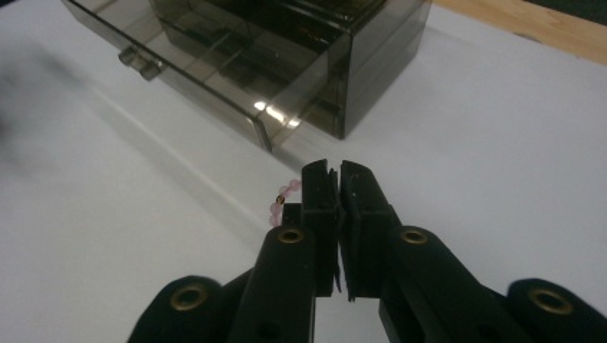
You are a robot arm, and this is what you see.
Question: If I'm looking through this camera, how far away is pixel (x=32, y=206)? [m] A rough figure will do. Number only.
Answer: 0.26

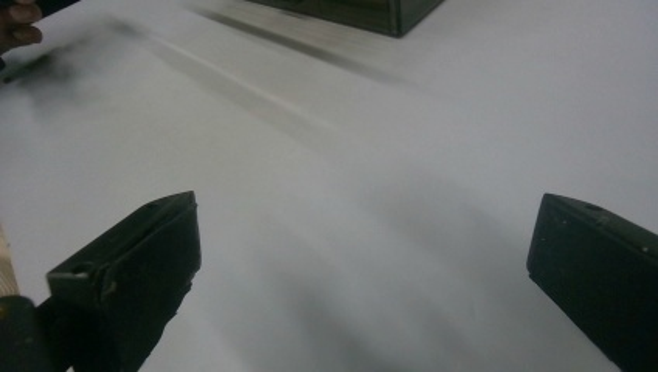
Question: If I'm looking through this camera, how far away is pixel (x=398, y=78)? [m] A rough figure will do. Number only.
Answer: 0.23

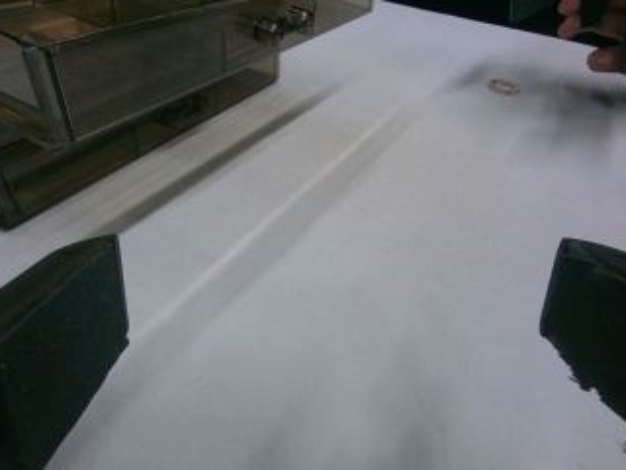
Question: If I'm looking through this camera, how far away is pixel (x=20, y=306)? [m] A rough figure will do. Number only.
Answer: 0.06

